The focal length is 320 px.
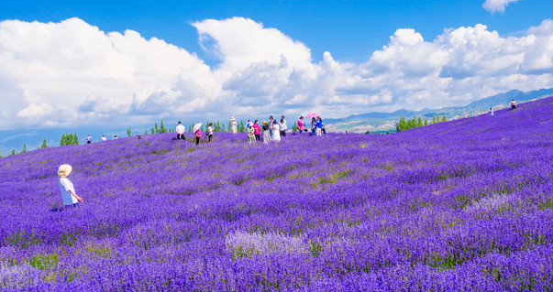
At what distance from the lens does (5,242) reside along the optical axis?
4748 millimetres

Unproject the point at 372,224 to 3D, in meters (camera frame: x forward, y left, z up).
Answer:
(3.73, -1.13, -0.93)

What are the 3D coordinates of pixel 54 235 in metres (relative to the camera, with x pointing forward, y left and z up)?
(4.87, 3.43, -1.39)

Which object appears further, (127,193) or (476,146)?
(476,146)

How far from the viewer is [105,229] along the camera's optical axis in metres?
5.11

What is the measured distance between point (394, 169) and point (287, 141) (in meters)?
11.7

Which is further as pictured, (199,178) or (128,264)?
(199,178)

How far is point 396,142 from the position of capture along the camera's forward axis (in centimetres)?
1473

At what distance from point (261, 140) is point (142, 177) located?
11356 millimetres

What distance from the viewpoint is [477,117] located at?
41.2 meters

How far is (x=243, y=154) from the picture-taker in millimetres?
14733

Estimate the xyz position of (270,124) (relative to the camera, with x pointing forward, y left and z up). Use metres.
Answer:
(21.19, 0.44, 1.41)

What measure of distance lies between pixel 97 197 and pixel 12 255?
5.43 meters

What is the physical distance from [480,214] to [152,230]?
4271 mm

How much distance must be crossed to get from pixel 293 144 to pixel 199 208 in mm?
11504

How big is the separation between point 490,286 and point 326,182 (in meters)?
5.59

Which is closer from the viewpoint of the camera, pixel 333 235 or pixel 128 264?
pixel 128 264

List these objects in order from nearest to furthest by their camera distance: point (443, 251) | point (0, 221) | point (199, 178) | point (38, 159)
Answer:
1. point (443, 251)
2. point (0, 221)
3. point (199, 178)
4. point (38, 159)

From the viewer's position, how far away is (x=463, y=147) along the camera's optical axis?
1086 centimetres

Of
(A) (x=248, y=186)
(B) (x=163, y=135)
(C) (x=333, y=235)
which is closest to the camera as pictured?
(C) (x=333, y=235)

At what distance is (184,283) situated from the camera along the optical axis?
2541 mm

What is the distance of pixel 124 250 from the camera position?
3.75m

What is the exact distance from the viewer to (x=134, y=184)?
10.9 meters
